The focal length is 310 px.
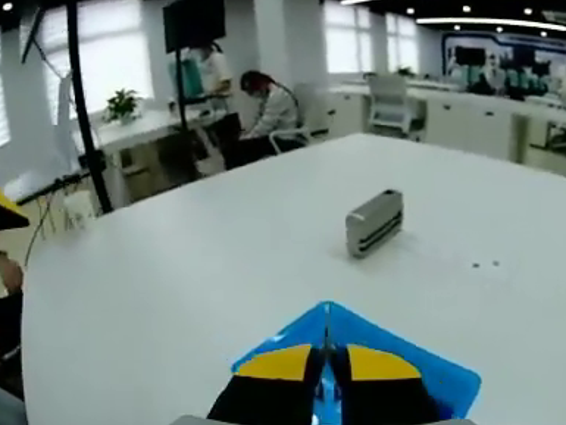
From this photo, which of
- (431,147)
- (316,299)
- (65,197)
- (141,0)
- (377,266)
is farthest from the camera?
(141,0)

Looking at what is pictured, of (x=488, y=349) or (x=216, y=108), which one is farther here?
(x=216, y=108)

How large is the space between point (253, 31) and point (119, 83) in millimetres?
2282

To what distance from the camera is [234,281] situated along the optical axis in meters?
0.420

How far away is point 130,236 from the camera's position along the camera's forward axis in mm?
567

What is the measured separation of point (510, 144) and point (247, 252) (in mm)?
2488

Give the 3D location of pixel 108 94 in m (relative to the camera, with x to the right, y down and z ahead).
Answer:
(-2.528, -1.585, 3.669)

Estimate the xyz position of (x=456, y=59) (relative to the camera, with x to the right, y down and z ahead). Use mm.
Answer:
(2976, -2691, 4346)

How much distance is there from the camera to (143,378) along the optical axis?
0.906 feet

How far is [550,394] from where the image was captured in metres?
0.174

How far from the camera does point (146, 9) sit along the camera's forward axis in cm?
352.1

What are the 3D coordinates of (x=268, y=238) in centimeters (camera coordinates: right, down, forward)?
(-2.5, 4.4, 51.6)

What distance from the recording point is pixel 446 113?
7.509 feet

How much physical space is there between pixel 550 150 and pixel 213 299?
471.2 centimetres

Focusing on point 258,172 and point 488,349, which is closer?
point 488,349

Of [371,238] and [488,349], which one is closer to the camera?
[488,349]

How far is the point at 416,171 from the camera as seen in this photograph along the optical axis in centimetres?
73.0

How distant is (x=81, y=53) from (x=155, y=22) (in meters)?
1.184

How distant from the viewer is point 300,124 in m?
2.312

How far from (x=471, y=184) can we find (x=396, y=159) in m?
0.252

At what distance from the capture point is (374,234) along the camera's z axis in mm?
435

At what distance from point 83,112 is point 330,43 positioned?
17.054 feet

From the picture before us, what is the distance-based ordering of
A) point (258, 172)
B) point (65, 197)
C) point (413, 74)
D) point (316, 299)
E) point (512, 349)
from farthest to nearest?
1. point (413, 74)
2. point (258, 172)
3. point (65, 197)
4. point (316, 299)
5. point (512, 349)
